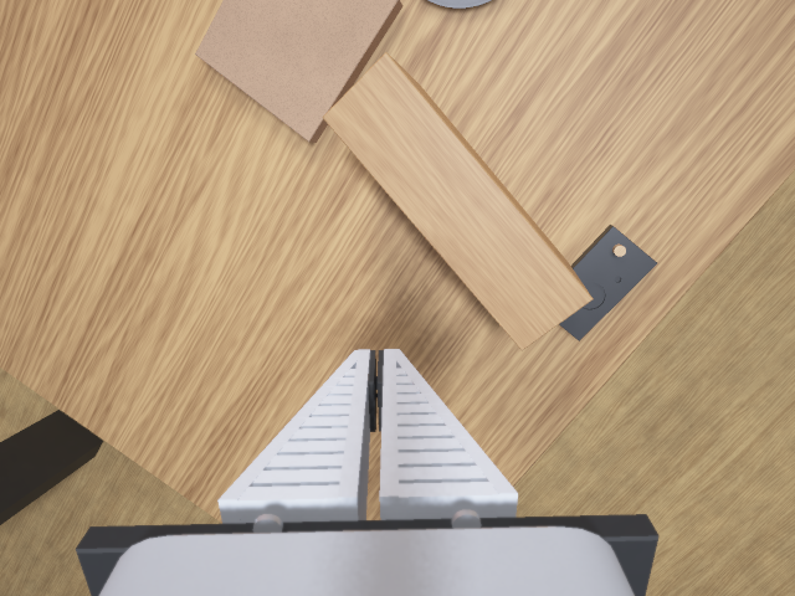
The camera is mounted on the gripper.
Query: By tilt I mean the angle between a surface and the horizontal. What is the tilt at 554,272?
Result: 0 deg
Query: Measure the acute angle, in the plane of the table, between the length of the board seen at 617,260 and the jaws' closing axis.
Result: 50 deg
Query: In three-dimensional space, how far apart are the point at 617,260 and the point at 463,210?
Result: 21.0cm
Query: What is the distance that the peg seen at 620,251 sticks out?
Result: 0.9cm
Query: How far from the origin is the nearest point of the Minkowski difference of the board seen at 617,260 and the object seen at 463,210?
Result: 0.5cm
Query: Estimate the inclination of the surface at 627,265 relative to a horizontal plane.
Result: 0 deg
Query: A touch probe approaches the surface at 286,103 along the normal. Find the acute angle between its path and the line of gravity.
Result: 0 deg
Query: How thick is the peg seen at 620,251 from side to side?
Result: 1.1cm
